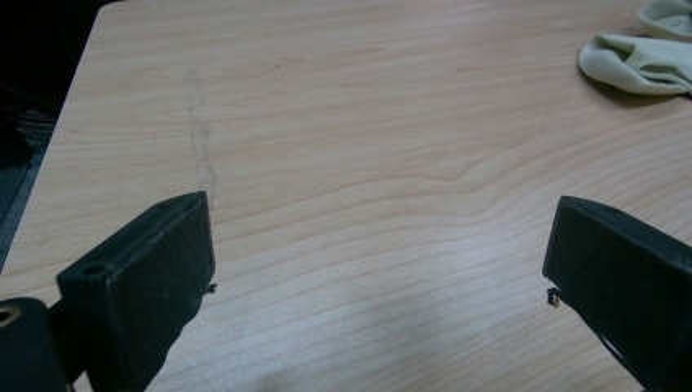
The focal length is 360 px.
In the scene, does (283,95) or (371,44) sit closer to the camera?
(283,95)

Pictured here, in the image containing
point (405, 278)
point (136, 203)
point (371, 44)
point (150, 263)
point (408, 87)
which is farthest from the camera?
point (371, 44)

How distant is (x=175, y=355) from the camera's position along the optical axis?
0.122 metres

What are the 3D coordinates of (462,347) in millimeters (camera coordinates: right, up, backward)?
(41, -53, -124)

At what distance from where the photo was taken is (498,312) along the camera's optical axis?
13.3 centimetres

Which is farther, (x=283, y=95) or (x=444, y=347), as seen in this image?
(x=283, y=95)

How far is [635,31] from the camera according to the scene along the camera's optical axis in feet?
1.102

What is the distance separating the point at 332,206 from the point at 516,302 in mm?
88

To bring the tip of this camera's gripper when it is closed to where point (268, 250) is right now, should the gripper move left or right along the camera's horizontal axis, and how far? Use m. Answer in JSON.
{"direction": "left", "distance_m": 0.043}

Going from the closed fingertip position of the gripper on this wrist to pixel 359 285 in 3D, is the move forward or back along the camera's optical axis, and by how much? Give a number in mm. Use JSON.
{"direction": "forward", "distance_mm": 28}

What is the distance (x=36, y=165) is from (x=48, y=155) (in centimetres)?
110.2

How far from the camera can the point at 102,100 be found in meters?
0.239

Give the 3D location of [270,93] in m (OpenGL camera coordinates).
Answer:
(-0.053, 0.072, -0.247)

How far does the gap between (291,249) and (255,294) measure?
0.082 ft

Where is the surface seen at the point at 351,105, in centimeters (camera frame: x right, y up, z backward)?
(0.4, 6.1, -23.7)

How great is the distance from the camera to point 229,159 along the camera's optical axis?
19.6 cm

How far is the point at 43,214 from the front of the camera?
0.549 feet

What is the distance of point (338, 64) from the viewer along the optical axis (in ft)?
0.923

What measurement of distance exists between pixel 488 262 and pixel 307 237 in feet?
0.256

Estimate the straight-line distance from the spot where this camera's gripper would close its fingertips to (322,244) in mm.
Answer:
48

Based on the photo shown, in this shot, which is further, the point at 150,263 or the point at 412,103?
the point at 412,103

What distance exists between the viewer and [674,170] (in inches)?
7.46

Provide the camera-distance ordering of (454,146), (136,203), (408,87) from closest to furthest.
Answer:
(136,203), (454,146), (408,87)

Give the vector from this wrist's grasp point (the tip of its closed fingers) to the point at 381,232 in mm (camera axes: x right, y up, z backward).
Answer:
(6, -9, -46)

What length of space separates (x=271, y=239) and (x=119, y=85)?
0.624 ft

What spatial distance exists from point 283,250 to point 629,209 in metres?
0.165

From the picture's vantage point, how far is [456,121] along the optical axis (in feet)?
0.731
